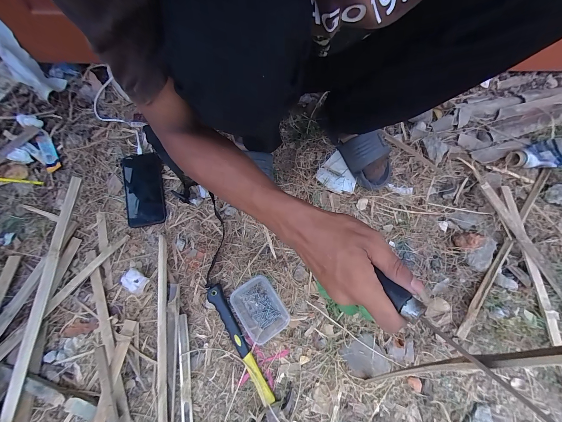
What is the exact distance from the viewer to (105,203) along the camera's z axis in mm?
554

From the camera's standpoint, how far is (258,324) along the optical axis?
0.482 metres

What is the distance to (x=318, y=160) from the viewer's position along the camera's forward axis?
0.610 metres

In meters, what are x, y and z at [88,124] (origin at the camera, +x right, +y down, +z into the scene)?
(-0.499, -0.224, 0.630)

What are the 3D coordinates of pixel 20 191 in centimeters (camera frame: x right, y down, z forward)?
(-58.6, -4.3, 54.5)

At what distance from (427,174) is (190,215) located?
0.586 metres

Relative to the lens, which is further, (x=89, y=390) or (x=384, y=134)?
(x=384, y=134)

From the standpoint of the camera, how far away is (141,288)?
19.07 inches

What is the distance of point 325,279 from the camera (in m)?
0.234

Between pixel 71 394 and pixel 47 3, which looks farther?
pixel 47 3

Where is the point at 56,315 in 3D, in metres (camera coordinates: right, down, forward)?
(-0.439, 0.204, 0.474)

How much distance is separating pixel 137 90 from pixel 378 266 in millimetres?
290

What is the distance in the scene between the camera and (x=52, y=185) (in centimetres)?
55.2

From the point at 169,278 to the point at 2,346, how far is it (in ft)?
0.933

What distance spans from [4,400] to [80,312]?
0.156 m

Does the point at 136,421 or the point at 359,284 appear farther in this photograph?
the point at 136,421

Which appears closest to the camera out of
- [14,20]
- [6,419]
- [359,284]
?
[359,284]

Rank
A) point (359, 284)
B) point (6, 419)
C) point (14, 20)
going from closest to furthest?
1. point (359, 284)
2. point (6, 419)
3. point (14, 20)

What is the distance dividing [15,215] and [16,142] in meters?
0.179

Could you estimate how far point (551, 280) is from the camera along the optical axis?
510mm

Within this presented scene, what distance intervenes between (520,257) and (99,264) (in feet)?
3.018

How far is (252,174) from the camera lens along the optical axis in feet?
0.913

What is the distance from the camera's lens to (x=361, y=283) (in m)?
0.206
